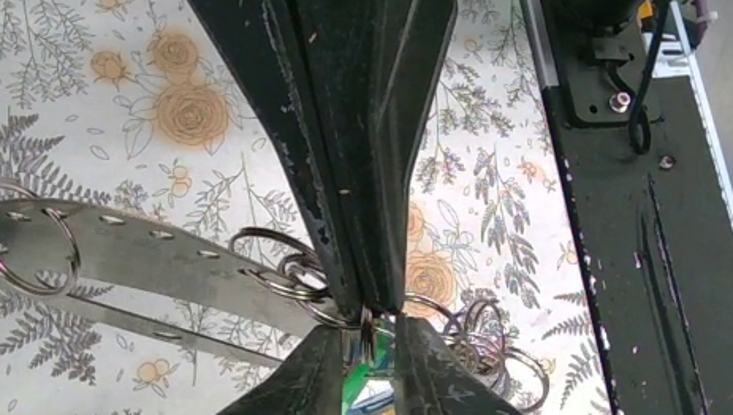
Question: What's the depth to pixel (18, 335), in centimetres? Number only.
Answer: 35.5

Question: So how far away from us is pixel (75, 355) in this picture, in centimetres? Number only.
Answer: 35.7

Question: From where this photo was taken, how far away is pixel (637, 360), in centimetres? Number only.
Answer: 42.5

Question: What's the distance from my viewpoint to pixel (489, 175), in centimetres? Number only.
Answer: 44.5

